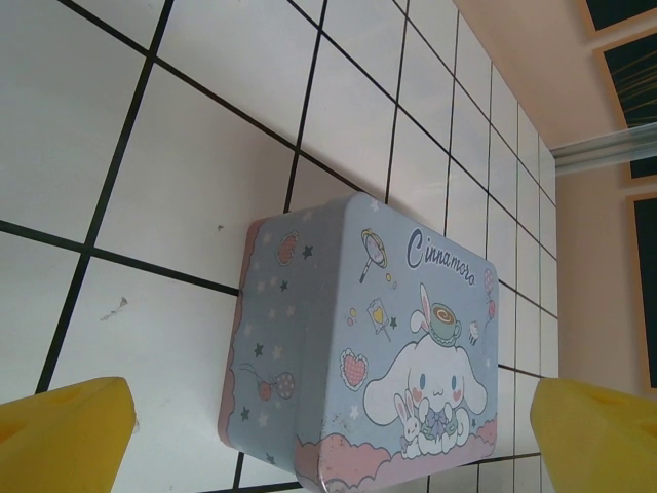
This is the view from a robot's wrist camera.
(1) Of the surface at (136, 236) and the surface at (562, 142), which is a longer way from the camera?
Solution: the surface at (562, 142)
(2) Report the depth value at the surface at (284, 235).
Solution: about 204 mm
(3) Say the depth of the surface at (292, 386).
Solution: about 174 mm
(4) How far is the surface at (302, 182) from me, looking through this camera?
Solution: about 265 mm
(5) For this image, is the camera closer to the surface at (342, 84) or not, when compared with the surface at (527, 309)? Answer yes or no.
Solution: yes
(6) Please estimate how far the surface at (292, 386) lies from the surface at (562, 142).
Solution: about 787 mm
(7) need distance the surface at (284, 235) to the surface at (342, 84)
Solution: about 159 mm
